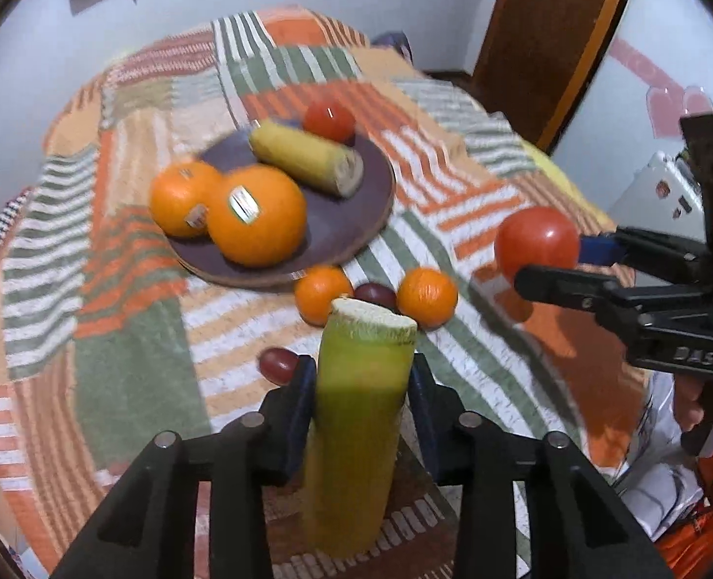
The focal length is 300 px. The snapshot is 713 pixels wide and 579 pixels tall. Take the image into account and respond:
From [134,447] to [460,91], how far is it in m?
0.577

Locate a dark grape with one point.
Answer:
[375, 295]

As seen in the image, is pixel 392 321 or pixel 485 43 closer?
pixel 392 321

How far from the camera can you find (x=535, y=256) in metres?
0.126

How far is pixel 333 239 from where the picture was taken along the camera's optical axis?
0.685 feet

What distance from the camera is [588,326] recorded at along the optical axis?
6.81 inches

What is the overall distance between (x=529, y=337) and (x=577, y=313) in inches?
2.24

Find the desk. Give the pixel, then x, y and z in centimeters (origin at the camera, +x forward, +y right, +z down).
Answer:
(132,362), at (15.3, -14.6, 4.8)

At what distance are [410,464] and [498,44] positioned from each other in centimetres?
227.6

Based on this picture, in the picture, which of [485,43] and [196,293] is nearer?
[196,293]

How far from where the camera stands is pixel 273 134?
8.95 inches

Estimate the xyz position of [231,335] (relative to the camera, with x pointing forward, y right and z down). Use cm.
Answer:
(17.1, -7.6, 2.8)

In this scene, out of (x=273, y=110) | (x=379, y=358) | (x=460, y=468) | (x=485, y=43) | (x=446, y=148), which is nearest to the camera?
(x=460, y=468)

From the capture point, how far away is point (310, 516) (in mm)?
95

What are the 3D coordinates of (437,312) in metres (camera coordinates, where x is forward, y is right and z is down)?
(0.166, 0.046, 0.013)

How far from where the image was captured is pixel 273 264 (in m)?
0.182

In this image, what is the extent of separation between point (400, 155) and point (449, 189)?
5.6 centimetres

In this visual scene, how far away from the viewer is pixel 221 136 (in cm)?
26.8

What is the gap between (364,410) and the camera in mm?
91
